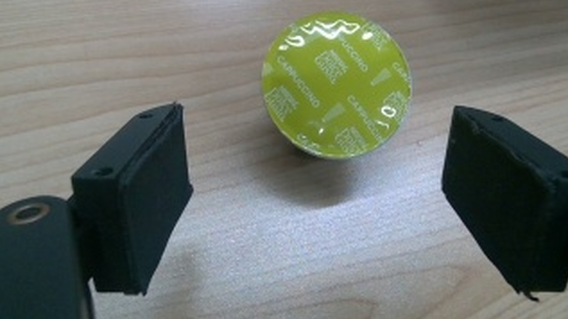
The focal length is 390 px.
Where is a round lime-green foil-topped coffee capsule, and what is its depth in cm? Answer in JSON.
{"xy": [337, 83], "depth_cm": 13.4}
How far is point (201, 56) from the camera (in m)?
0.179
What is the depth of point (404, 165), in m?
0.163
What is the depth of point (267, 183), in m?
0.149
